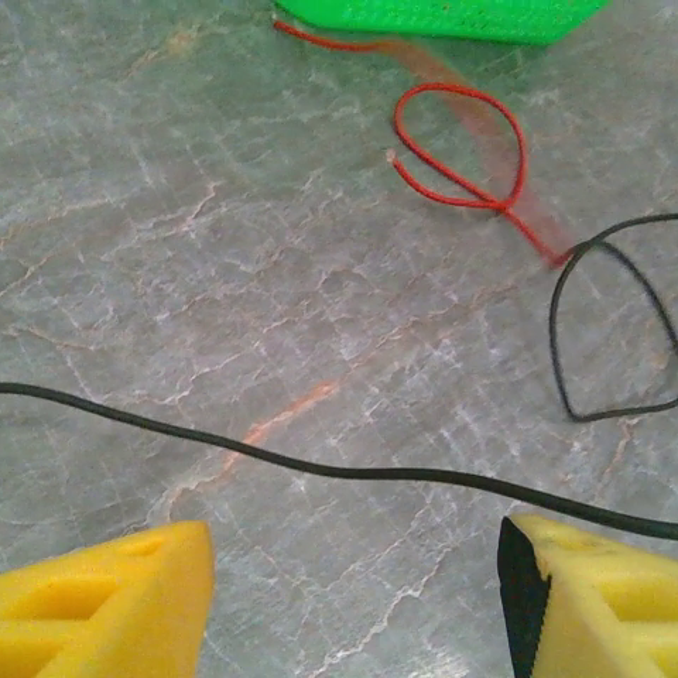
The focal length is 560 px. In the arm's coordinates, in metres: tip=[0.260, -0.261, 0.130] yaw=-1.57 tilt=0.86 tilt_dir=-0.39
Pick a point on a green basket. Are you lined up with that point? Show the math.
Green basket: at (540, 21)
Spot straight below the gripper: (223, 538)
Error right in the image ≈ 0.145 m
Error up in the image ≈ 0.260 m
Image right, in the arm's axes = (cos(yaw), sin(yaw)) = (cos(-1.57), sin(-1.57)) = (0.001, -1.000)
Image up, in the arm's axes = (-sin(yaw), cos(yaw)) = (1.000, 0.001)
Move = error right · image right + error up · image up = 0.145 · (0.001, -1.000) + 0.260 · (1.000, 0.001) = (0.260, -0.145) m
New position = tip + move = (0.260, -0.261) + (0.260, -0.145) = (0.520, -0.406) m
Length of the move = √(0.260² + (-0.145)²) = 0.298 m
Lined up (within 0.02 m)? 0.298 ≥ 0.02, so no
